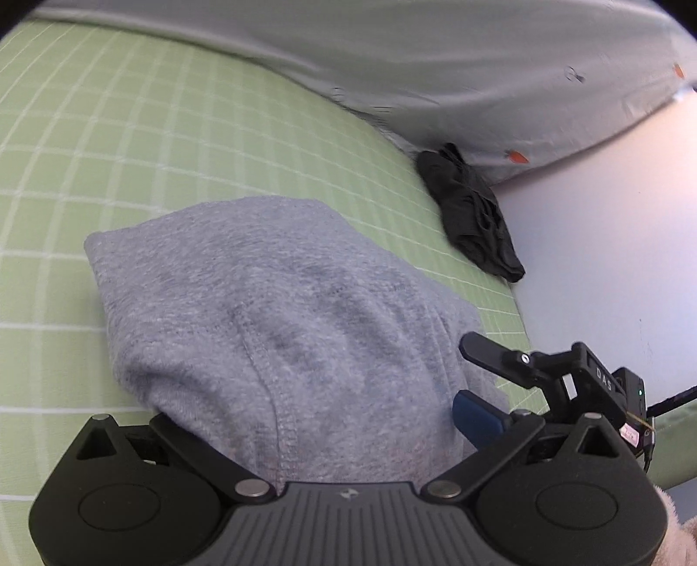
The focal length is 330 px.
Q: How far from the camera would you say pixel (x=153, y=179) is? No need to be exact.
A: 20 centimetres
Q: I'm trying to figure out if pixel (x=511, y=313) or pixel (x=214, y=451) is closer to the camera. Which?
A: pixel (x=214, y=451)
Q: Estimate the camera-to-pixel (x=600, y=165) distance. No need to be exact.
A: 56 centimetres
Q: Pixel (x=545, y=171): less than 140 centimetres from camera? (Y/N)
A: Y
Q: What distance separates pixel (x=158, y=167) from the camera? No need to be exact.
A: 20 centimetres
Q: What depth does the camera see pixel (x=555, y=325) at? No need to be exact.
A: 66 centimetres
